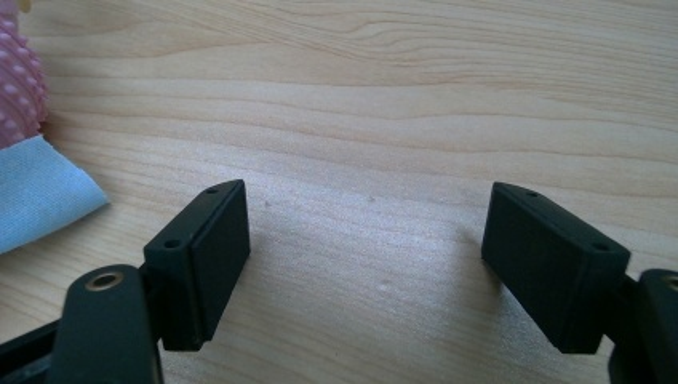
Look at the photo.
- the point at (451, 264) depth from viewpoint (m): 0.099
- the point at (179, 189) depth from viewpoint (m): 0.111
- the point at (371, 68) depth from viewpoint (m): 0.138
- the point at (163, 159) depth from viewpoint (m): 0.117
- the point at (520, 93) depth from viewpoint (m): 0.132
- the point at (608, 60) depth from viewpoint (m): 0.141
